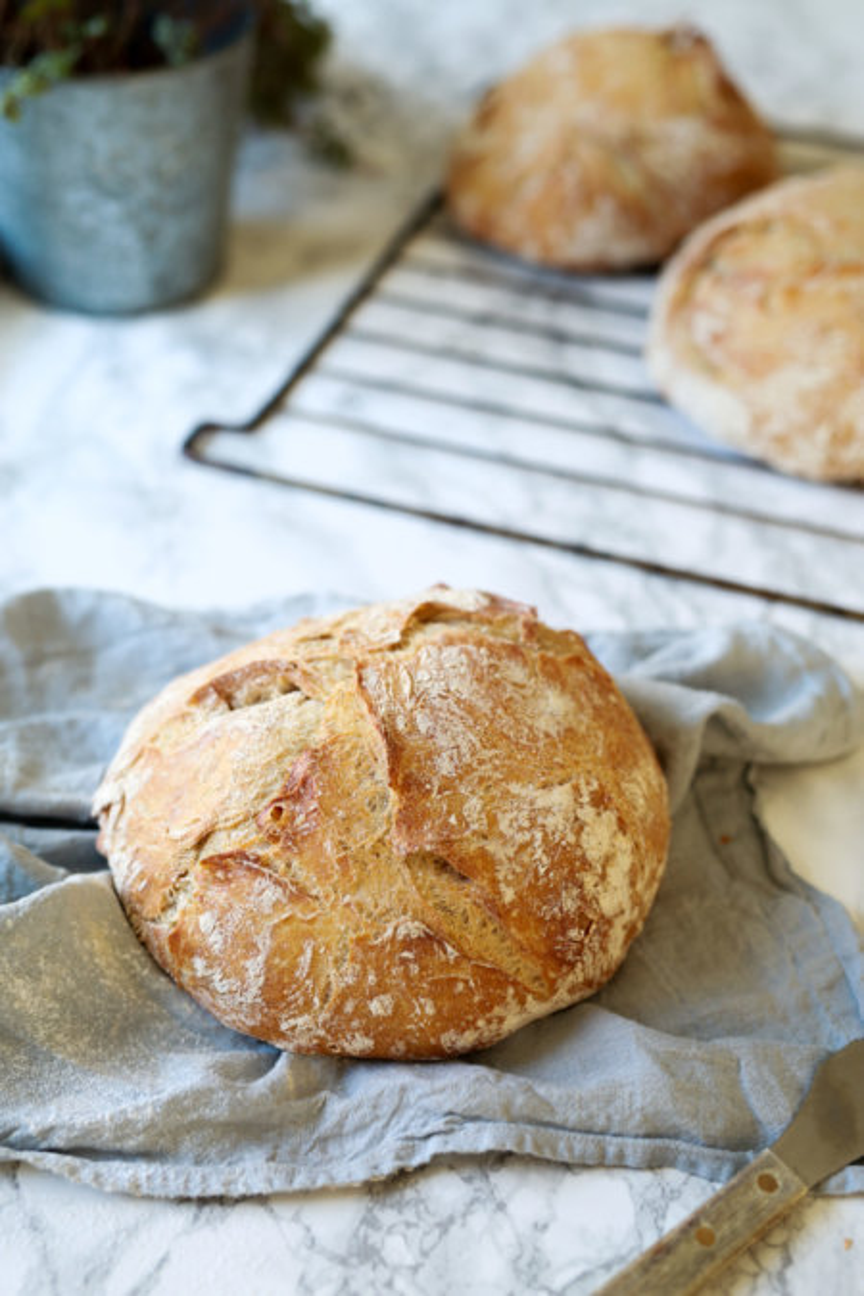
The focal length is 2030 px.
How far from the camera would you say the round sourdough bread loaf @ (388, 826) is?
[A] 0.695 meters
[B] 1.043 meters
[A]
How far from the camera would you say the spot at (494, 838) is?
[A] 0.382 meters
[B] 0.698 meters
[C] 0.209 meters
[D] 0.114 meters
[B]
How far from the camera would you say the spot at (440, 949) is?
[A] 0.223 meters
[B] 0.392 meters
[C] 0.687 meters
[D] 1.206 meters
[C]
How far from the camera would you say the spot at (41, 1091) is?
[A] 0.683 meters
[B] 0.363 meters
[A]
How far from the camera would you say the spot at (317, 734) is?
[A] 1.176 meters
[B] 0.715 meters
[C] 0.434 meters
[B]
